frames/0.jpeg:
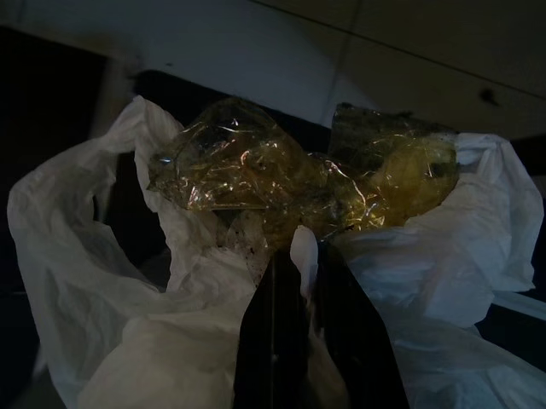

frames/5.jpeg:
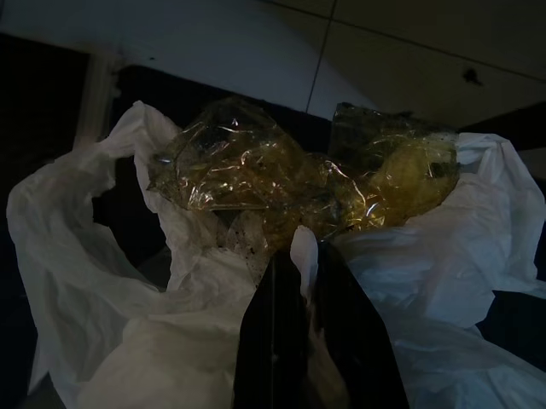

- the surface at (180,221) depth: 133 millimetres
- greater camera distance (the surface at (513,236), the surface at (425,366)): the surface at (513,236)
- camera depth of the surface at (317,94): 692 millimetres
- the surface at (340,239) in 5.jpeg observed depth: 113 millimetres
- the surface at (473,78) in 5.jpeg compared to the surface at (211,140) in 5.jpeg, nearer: the surface at (211,140) in 5.jpeg
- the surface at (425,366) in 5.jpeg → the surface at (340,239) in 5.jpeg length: 42 millimetres
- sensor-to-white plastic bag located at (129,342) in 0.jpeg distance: 96 millimetres
